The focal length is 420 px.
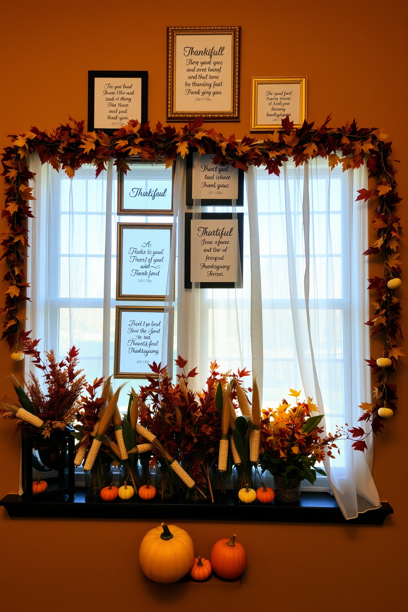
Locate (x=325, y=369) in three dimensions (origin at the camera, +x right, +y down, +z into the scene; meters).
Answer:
(0.60, 0.32, 2.09)

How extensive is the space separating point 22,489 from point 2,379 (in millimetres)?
560

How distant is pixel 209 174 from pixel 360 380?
1.29 m

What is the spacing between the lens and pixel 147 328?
7.07ft

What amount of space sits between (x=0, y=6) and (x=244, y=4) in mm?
1260

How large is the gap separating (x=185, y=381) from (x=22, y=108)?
1.64m

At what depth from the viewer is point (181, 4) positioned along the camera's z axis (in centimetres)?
215

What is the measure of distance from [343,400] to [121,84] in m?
1.96

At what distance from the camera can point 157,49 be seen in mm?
2160

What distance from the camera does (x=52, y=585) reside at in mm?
2045

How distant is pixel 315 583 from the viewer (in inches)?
78.8

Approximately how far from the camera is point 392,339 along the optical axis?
2062 millimetres

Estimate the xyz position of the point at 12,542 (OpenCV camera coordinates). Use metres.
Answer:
(-0.95, 1.17, 2.07)

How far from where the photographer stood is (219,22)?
2.15m

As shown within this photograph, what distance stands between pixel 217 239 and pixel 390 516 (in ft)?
5.28

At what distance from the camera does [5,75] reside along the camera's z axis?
2.17 metres

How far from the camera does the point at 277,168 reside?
6.76 ft

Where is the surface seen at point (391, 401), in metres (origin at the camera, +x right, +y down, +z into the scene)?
(0.93, 0.47, 2.08)
